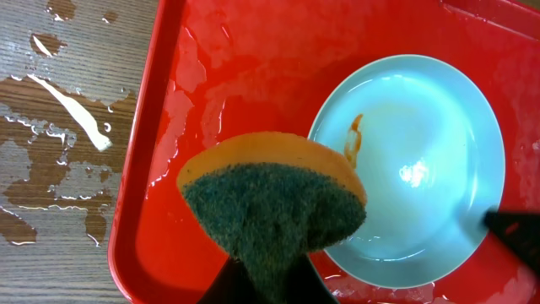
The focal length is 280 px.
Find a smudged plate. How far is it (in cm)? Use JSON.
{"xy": [407, 108], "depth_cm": 23.2}
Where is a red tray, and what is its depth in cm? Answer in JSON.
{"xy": [251, 58], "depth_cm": 20.7}
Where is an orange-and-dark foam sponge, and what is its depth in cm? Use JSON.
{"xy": [271, 188], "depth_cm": 7.4}
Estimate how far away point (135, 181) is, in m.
0.185
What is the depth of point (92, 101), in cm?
18.6
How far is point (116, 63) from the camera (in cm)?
18.9
